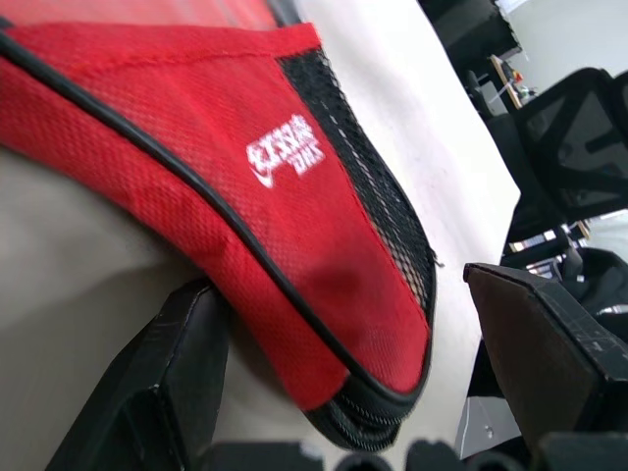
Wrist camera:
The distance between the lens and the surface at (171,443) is 6 centimetres.
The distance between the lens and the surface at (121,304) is 8 centimetres.
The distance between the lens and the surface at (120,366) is 6 centimetres.
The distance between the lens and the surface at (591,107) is 92 centimetres.
